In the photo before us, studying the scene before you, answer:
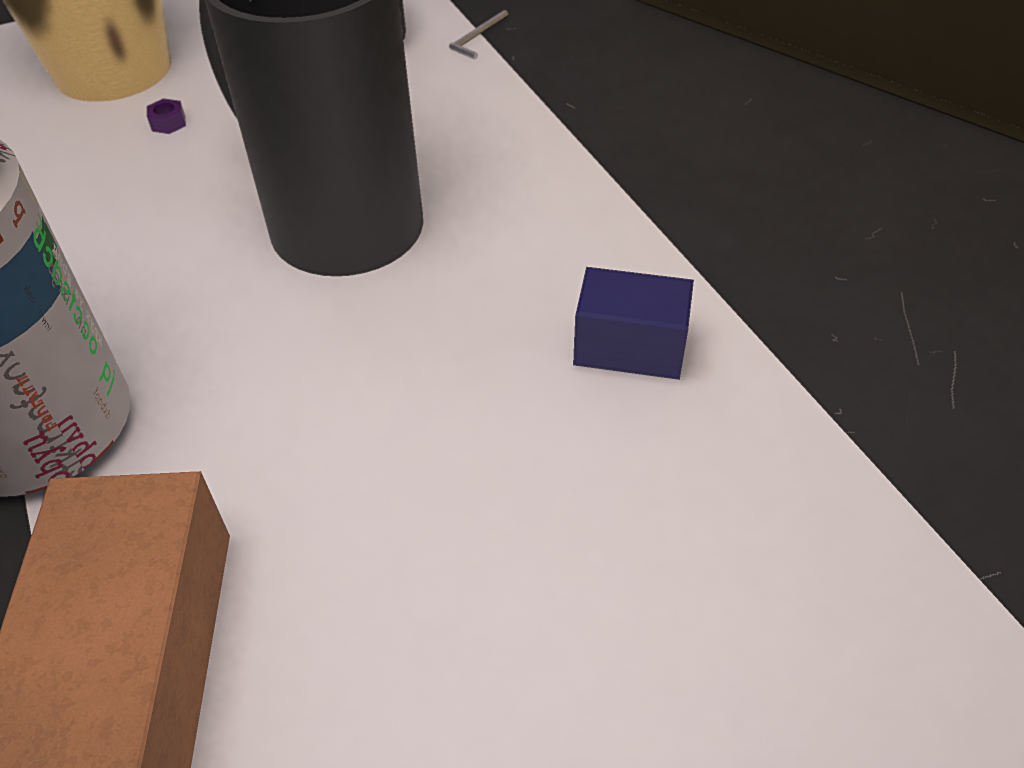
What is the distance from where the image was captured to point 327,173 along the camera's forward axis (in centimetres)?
35.0

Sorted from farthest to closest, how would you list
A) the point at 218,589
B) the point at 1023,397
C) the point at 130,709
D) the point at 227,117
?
the point at 227,117
the point at 1023,397
the point at 218,589
the point at 130,709

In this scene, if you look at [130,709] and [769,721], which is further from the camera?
[769,721]

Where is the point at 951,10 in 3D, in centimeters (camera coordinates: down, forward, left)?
(-16.1, 41.3, -19.0)

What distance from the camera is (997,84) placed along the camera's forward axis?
42.5 centimetres

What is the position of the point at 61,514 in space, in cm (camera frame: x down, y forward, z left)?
(3.7, 27.1, 12.7)

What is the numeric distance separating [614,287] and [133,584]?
18.4 centimetres

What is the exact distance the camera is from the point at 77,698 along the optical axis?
0.235 meters

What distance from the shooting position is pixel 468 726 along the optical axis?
0.266 metres

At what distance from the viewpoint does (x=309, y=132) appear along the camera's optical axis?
0.337 meters

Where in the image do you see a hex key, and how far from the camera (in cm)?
(474,34), 50.7 cm

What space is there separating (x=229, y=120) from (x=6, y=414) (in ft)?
0.732

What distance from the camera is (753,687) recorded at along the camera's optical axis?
272 millimetres

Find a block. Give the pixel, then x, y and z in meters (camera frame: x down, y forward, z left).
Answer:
(632, 322), at (-0.021, 0.330, -0.042)

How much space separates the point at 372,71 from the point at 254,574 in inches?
6.82

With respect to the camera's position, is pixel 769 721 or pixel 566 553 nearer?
pixel 769 721

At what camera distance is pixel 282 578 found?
0.298m

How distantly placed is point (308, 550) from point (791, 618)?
0.150 metres

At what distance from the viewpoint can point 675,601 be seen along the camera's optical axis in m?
0.290
